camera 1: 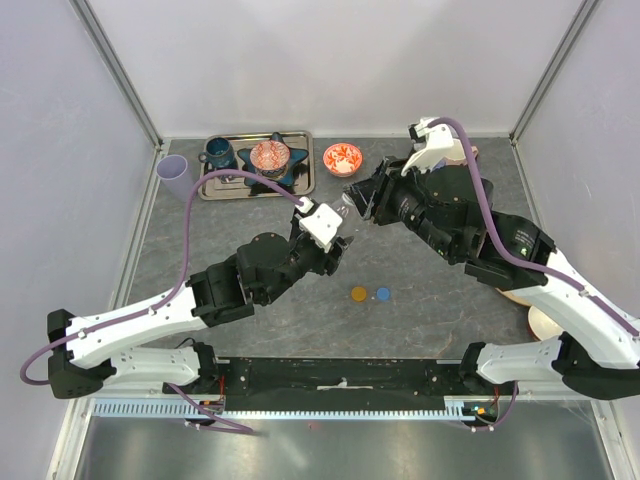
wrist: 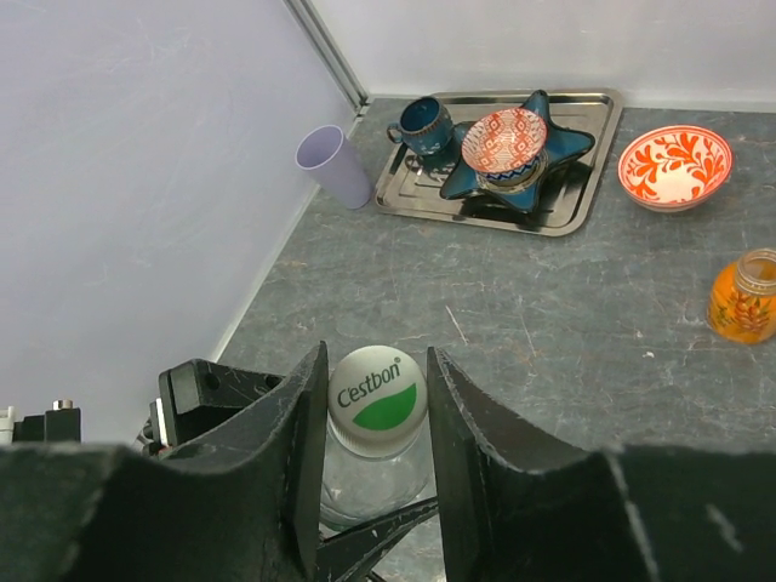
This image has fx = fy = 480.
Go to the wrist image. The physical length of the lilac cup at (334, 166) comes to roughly 5.7 inches.
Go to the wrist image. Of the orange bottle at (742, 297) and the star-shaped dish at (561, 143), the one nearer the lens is the orange bottle.
